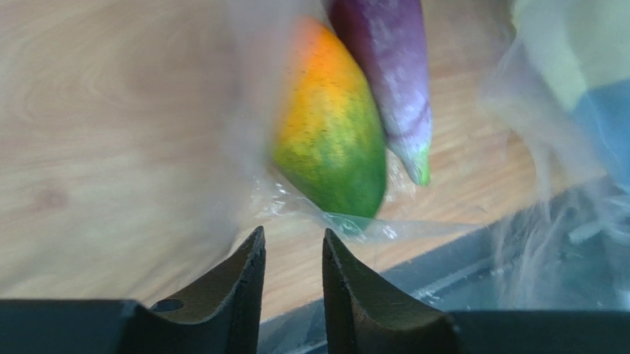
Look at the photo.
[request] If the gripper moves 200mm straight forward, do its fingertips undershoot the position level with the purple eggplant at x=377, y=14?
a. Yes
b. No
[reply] b
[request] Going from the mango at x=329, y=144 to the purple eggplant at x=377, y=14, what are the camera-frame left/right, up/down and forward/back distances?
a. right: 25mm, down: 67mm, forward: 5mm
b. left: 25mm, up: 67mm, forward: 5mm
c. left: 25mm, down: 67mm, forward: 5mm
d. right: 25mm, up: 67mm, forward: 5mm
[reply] d
